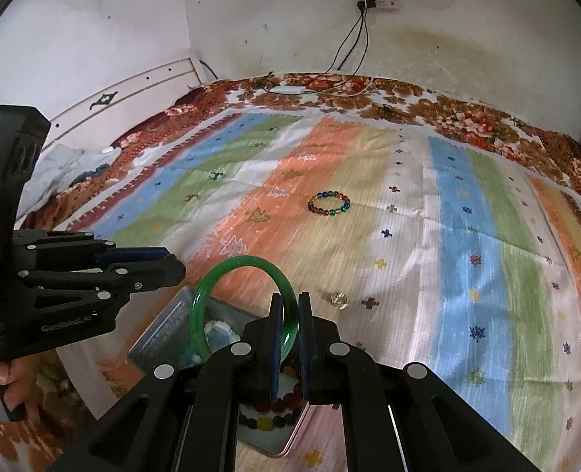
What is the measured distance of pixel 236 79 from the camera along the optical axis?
3.535ft

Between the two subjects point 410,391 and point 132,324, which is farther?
point 132,324

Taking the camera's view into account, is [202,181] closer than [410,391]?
No

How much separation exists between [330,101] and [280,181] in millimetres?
553

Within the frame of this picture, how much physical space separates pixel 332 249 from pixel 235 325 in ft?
0.530

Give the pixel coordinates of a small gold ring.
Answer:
(340, 300)

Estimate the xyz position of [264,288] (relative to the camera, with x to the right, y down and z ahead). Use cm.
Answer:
(-3.0, 6.0, 27.9)

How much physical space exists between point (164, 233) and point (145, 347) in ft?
0.741

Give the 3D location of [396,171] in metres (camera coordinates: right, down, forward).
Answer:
(0.208, -0.129, 0.447)

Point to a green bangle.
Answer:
(215, 285)

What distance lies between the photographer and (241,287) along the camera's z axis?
0.283 metres

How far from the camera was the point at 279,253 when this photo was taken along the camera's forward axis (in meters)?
0.317

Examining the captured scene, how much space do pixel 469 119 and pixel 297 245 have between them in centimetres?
82.4

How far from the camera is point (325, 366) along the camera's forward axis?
0.069 metres

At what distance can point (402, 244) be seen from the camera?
1.022 feet

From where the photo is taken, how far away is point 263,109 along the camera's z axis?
79.7 centimetres

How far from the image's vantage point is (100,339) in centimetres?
21.7

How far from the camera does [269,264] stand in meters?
0.134

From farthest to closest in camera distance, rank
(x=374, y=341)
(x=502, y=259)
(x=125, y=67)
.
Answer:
(x=125, y=67) > (x=502, y=259) > (x=374, y=341)

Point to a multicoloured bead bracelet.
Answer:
[328,204]
